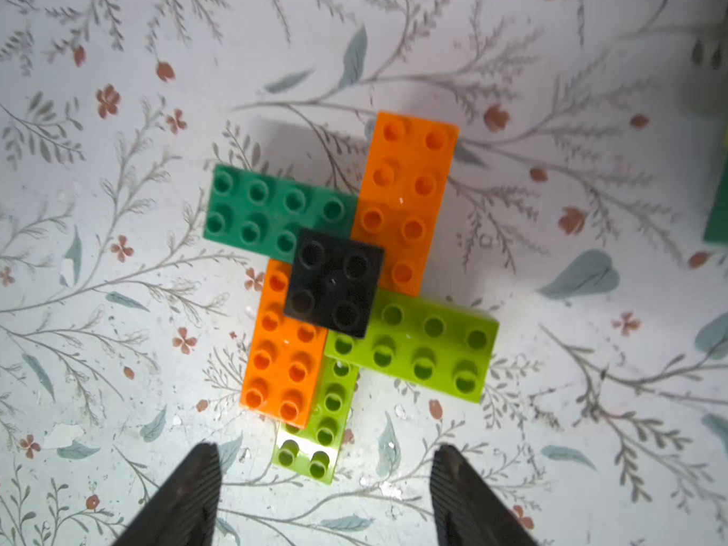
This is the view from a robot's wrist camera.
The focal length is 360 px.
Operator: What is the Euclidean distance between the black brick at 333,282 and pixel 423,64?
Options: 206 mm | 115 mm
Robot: 115 mm
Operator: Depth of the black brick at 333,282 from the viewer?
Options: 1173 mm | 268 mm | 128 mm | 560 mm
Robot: 128 mm
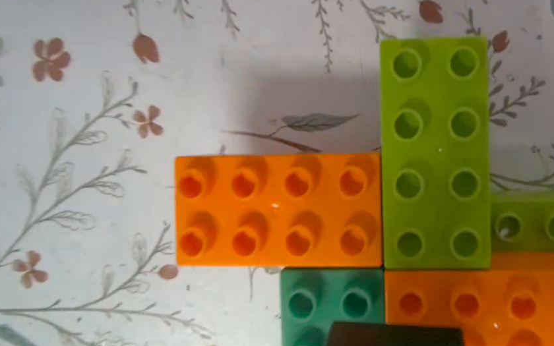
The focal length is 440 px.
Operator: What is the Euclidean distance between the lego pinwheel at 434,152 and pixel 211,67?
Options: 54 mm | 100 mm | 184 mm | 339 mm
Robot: 100 mm
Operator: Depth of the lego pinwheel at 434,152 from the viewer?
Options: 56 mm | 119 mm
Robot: 119 mm
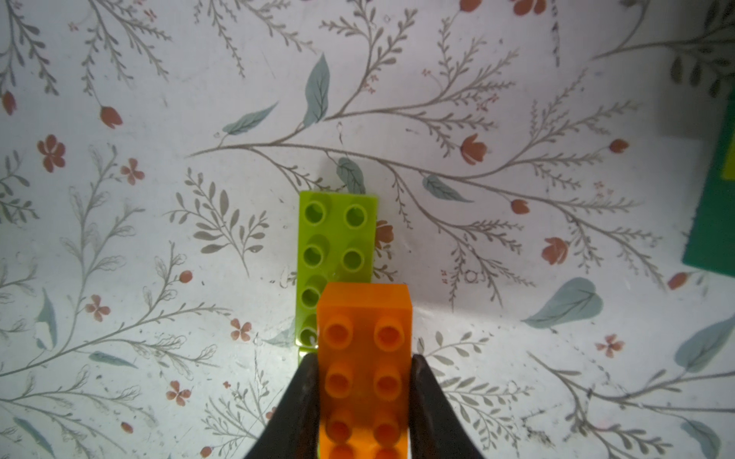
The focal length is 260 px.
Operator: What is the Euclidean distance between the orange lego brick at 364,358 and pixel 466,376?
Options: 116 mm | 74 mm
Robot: 74 mm
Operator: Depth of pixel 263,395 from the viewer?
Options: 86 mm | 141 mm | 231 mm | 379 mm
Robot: 141 mm
